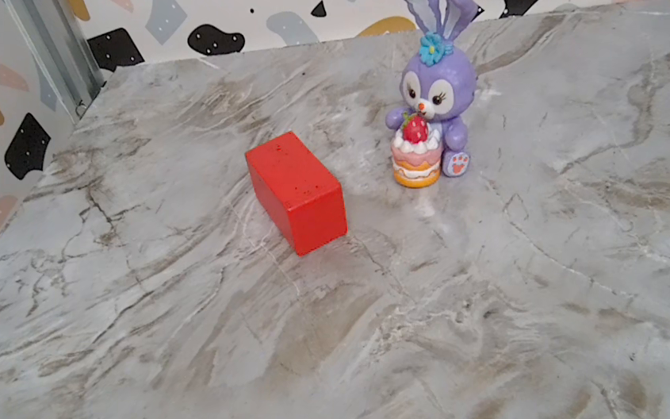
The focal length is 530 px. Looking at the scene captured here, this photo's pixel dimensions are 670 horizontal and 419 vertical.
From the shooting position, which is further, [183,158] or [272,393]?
[183,158]

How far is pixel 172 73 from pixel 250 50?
65 millimetres

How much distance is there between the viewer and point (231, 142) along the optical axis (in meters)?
0.36

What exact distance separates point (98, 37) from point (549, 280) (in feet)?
1.34

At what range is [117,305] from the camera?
0.26 metres

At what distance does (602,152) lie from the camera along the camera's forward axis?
287mm

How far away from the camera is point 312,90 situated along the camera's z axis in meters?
0.39

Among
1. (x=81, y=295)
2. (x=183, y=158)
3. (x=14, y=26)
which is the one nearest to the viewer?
(x=81, y=295)

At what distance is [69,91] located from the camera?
475 mm

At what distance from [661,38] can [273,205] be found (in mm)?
255

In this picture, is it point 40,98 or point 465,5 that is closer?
point 465,5

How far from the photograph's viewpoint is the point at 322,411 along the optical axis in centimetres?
19.8

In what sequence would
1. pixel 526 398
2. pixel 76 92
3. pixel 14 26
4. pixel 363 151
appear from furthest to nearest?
pixel 76 92 > pixel 14 26 > pixel 363 151 > pixel 526 398

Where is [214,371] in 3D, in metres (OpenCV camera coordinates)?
(-0.053, 0.066, 0.220)

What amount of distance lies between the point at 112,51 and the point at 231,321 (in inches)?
12.85

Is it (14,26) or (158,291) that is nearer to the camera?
(158,291)

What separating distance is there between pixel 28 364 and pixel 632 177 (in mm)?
300

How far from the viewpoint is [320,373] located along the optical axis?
211mm

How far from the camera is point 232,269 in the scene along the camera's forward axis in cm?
26.6

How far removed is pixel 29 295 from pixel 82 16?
0.27 meters

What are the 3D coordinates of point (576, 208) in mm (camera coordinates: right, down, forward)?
(111, 2, 260)

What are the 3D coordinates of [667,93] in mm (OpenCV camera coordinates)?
(176, -54, 315)

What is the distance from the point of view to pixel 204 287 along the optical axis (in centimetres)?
25.9
